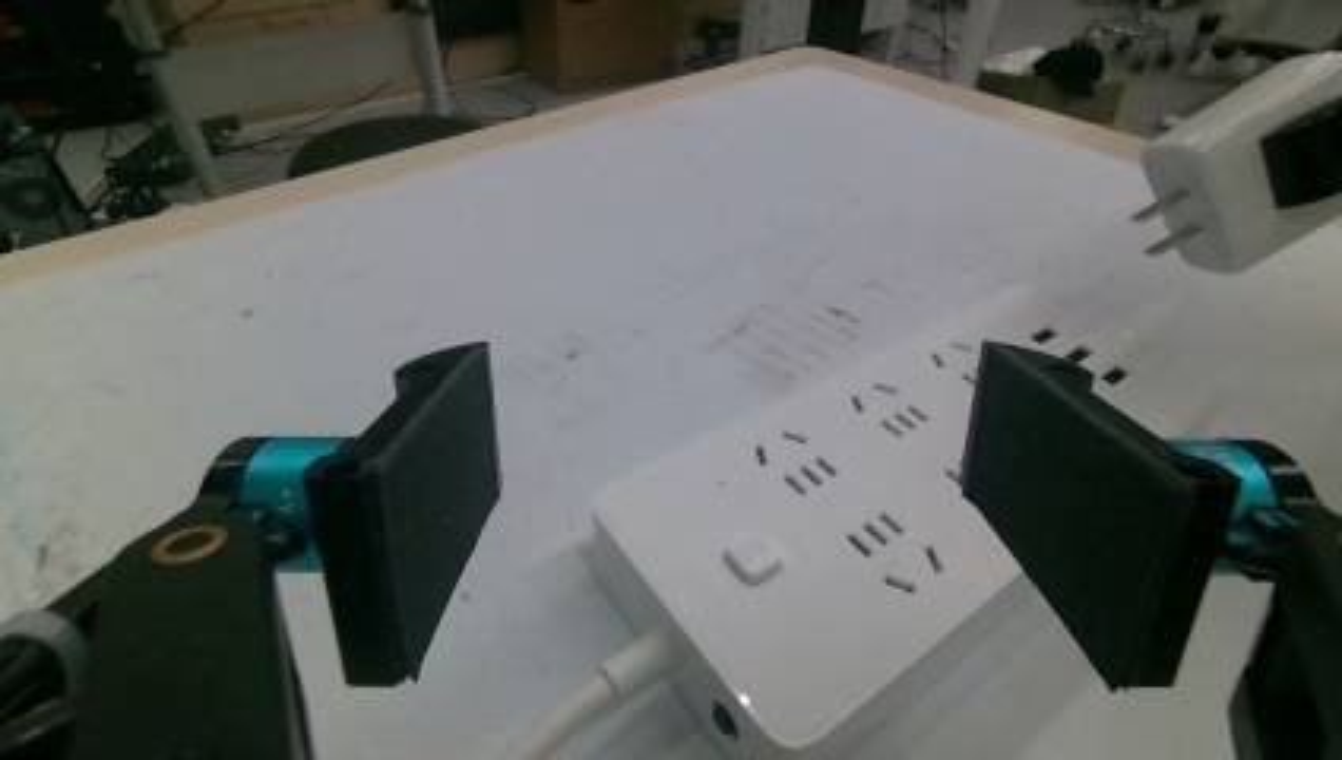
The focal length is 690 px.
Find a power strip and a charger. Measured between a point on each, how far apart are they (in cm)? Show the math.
Power strip: pixel (799, 546), depth ≈ 18.4 cm
Charger: pixel (1242, 166), depth ≈ 20.2 cm
Difference in the image plane ≈ 17.3 cm
Depth difference = 20.2 − 18.4 = 1.8 cm
Straight-line distance = √(difference in the image plane² + depth difference²) = √(17.3² + 1.8²) = 17.4 cm
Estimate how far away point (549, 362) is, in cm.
28.6
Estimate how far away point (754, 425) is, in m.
0.22
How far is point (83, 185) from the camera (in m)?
1.80
